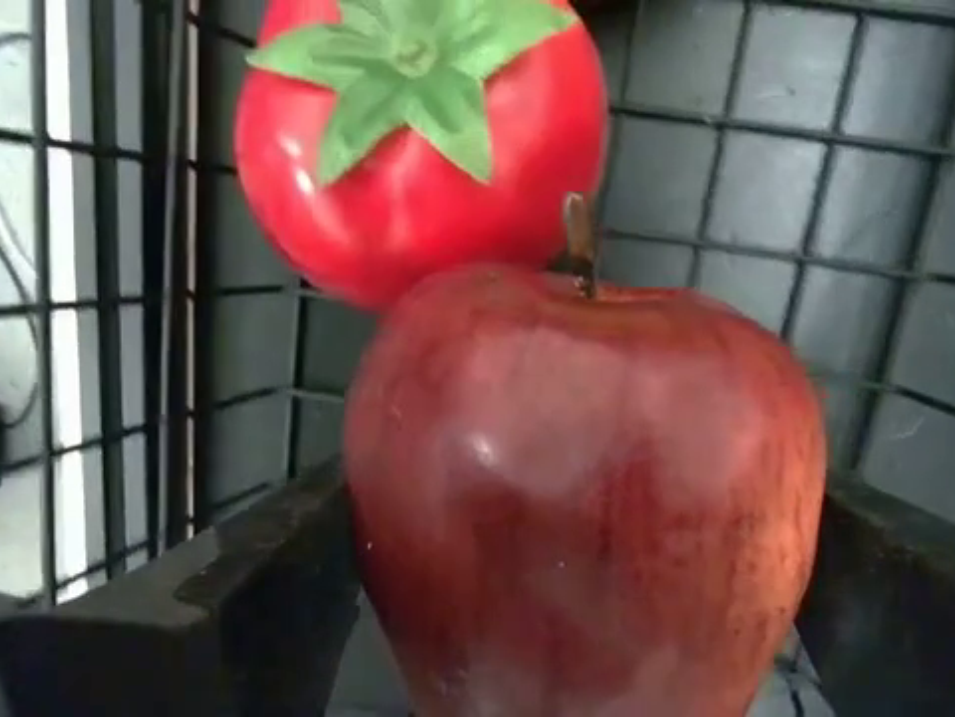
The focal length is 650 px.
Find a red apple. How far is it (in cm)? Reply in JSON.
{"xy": [583, 500], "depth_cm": 6.6}
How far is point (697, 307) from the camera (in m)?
0.081
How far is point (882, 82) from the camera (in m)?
0.149
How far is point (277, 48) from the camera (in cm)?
10.0
